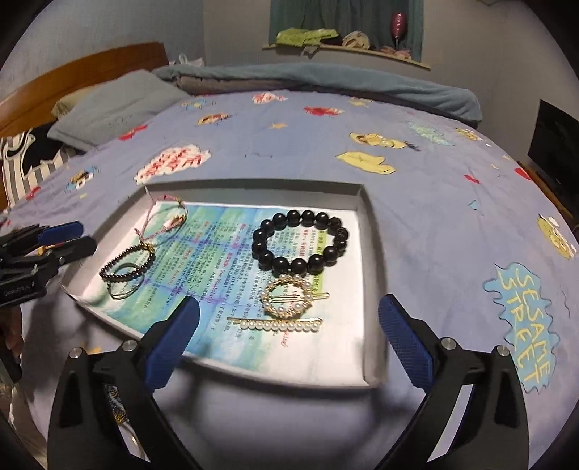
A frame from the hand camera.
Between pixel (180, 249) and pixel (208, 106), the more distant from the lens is pixel (208, 106).
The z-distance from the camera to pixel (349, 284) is 0.17 m.
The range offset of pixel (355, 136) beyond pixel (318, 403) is 0.33 m.
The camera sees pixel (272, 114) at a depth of 0.59 m.
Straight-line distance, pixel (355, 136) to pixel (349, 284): 0.39 m.
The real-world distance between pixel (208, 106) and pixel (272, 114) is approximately 0.34 m.
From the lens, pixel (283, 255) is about 0.20 m away.
